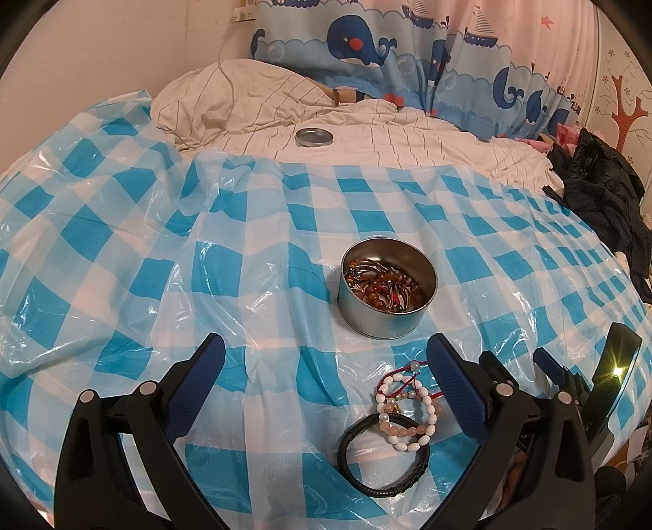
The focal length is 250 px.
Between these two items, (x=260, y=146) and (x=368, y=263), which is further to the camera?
(x=260, y=146)

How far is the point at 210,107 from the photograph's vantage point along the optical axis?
1.738ft

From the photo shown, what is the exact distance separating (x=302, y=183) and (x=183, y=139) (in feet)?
1.243

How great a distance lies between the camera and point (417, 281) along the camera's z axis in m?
0.264

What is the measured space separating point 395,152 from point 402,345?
0.540 meters

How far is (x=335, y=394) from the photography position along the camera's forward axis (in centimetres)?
19.2

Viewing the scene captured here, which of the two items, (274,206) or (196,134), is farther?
(196,134)

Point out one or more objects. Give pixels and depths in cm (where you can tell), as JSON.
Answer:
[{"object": "white bead bracelet", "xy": [408, 408]}, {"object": "round metal tin", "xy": [387, 292], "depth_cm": 25.7}, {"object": "black braided band", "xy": [383, 453]}]

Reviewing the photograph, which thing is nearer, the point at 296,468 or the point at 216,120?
the point at 296,468

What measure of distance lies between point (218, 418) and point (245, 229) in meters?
0.215

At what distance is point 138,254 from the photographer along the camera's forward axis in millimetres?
249

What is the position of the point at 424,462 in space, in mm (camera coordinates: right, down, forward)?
(79, 155, 141)

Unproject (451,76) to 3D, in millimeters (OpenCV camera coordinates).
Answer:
(515, -762, 700)

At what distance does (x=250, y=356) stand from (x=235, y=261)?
0.103 meters

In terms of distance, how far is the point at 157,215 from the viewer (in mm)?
285

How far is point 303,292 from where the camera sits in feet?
0.787

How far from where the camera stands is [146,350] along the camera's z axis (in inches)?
7.86

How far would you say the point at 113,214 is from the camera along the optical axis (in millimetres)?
224
